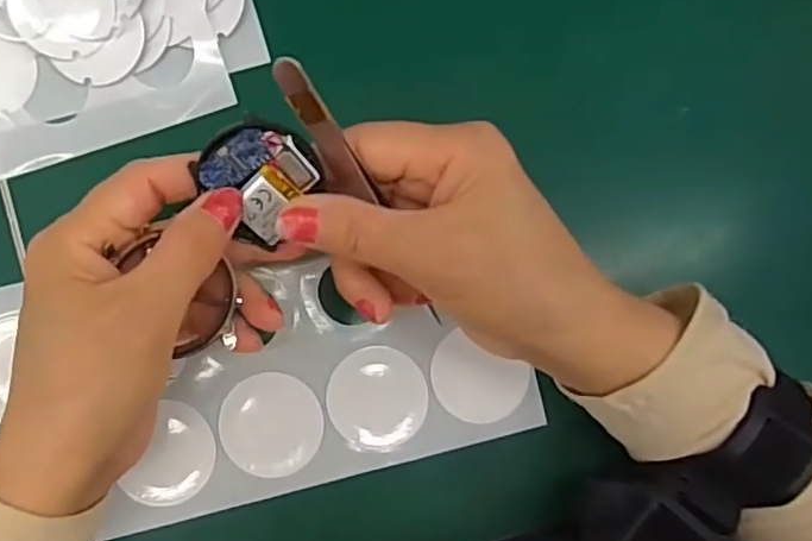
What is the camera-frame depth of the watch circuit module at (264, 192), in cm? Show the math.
Edge pixels: (307, 140), (234, 237)
True span across the line of sight ≈ 4.1 cm
Span in the image = √((307 - 234)² + (237 - 140)²) = 121 px
Focal length ≈ 690 px
Distance = focal length × true span / span in the image = 690 × 4.1 / 121 = 23.4 cm
